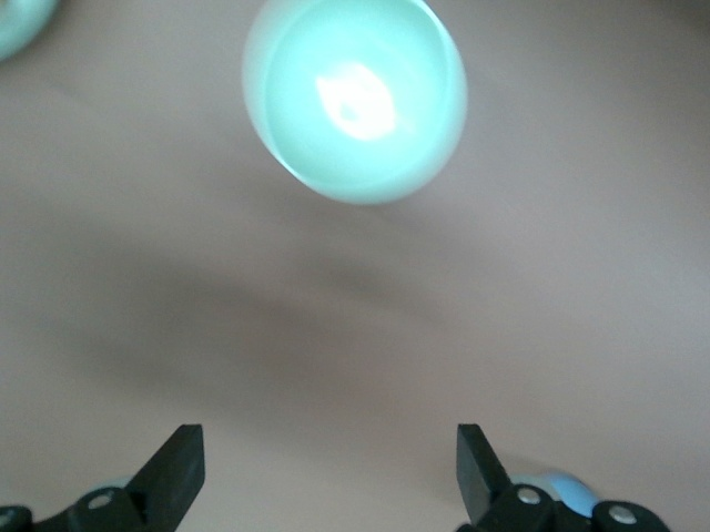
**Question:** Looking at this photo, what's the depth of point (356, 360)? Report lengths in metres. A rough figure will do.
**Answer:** Point (356, 360) lies at roughly 0.40 meters from the camera.

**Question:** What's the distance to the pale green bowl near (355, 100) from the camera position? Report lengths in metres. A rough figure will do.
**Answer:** From the lens, the pale green bowl near (355, 100) is about 0.32 meters away.

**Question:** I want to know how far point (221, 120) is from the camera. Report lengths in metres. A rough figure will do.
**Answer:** The distance from the camera to point (221, 120) is 0.33 meters.

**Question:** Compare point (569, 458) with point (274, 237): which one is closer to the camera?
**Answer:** Between point (569, 458) and point (274, 237), the lens is nearest to point (274, 237).

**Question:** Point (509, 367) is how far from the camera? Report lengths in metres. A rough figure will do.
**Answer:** The depth of point (509, 367) is 0.40 meters.

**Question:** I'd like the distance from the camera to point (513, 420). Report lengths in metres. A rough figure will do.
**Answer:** In camera coordinates, point (513, 420) has a depth of 0.42 meters.

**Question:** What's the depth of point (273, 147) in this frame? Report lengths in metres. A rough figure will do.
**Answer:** Looking through the camera, point (273, 147) is about 0.29 meters away.

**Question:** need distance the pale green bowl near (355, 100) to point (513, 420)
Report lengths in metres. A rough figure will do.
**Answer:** The distance separating the pale green bowl near (355, 100) and point (513, 420) is roughly 0.33 meters.

